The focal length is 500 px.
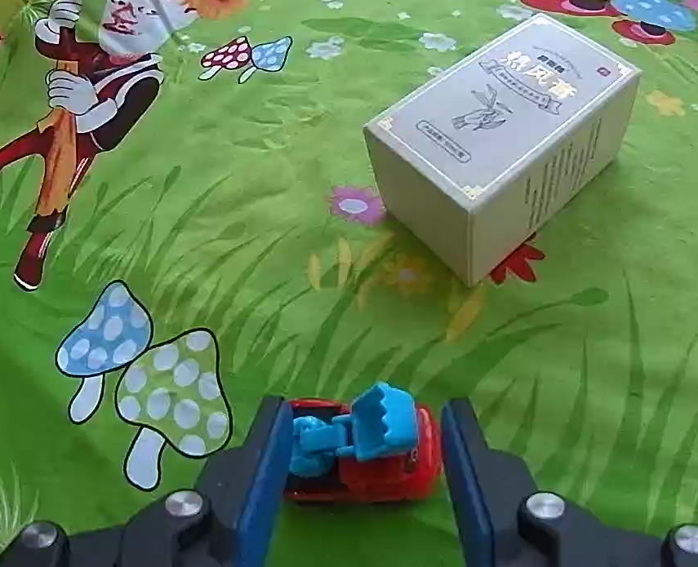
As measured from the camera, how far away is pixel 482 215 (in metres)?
0.146

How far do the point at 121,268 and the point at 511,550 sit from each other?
212 mm

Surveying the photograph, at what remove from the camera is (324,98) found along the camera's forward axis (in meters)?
0.246

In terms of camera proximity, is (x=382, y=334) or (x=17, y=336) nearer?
(x=382, y=334)

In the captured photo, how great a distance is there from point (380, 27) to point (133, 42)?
16.7 centimetres

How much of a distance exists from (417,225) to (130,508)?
160 mm

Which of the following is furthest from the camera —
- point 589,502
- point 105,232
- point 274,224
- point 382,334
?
point 105,232

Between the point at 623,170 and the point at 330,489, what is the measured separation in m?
0.175

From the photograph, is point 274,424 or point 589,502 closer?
point 274,424

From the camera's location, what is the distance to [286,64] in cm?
26.6

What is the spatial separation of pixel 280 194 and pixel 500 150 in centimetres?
10.8

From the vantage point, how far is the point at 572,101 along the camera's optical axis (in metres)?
0.150

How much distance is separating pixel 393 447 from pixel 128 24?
1.037ft

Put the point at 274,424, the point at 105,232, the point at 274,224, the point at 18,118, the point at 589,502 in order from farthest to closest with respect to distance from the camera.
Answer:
1. the point at 18,118
2. the point at 105,232
3. the point at 274,224
4. the point at 589,502
5. the point at 274,424

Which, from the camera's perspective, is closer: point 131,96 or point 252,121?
point 252,121

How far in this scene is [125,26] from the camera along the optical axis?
28.5 cm

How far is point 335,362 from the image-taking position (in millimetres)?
183

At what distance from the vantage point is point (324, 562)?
153mm

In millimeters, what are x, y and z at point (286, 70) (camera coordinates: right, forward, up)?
(-36, 263, 119)

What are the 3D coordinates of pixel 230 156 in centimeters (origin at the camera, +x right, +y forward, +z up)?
(-5.9, 24.1, 6.3)

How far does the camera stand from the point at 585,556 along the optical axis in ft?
0.198

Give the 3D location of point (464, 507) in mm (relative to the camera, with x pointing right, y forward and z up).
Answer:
(21, 84, -41)

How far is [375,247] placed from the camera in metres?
0.200
